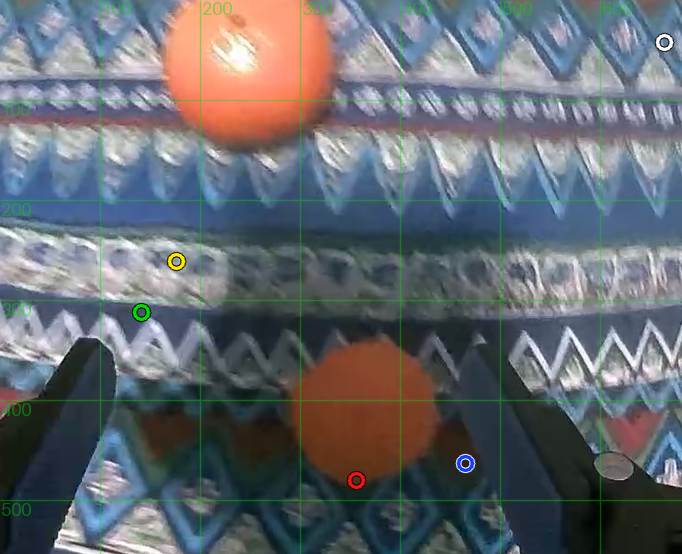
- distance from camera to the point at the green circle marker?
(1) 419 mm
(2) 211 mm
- 2
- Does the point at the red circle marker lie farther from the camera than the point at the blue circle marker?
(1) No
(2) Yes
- 1
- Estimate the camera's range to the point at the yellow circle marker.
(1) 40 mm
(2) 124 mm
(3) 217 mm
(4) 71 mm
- 3
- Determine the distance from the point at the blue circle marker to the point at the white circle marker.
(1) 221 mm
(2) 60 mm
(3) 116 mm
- 1
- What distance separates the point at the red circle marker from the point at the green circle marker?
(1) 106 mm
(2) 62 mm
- 1
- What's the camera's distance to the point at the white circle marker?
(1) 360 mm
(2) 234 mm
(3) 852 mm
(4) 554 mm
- 2
